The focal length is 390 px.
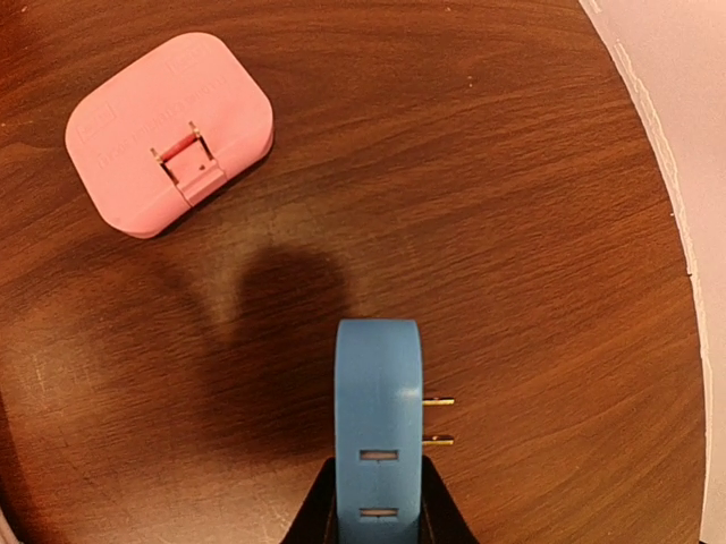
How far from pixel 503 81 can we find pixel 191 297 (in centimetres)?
15.5

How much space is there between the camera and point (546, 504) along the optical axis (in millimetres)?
138

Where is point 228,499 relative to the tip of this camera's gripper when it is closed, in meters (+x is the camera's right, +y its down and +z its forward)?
(-0.051, 0.026, 0.020)

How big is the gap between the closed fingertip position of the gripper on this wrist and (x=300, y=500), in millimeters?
45

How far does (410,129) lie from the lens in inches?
5.46

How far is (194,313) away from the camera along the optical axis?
0.384 feet

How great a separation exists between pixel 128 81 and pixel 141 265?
64 mm

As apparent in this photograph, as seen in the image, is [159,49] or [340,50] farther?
[340,50]

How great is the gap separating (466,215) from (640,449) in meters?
0.16

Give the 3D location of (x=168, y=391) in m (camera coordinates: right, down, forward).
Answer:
(-0.067, 0.041, 0.113)

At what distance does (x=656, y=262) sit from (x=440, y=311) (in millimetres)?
130

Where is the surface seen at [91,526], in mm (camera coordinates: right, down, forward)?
(-108, 100, 98)

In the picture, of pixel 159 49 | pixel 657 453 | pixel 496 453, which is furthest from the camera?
pixel 657 453

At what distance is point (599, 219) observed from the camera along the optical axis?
6.12 inches

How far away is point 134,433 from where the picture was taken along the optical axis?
0.11 meters

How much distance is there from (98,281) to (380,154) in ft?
0.36

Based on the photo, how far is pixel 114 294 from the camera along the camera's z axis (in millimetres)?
111

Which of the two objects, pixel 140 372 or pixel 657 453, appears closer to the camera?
pixel 140 372

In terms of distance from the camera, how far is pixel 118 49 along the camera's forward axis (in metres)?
0.12

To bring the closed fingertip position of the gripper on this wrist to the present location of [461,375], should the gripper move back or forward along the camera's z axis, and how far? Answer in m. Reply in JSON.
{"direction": "forward", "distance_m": 0.042}

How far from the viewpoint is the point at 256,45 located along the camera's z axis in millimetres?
129

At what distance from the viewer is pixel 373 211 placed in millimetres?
133

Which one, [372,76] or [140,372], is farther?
[372,76]

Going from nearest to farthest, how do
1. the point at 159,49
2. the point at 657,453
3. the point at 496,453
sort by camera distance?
the point at 159,49 → the point at 496,453 → the point at 657,453

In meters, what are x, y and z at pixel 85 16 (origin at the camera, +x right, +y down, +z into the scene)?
(-0.128, -0.114, 0.114)

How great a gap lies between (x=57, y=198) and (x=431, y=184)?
14.2 centimetres

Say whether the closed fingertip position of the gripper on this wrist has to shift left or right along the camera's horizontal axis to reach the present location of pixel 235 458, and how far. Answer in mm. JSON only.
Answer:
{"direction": "left", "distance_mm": 47}
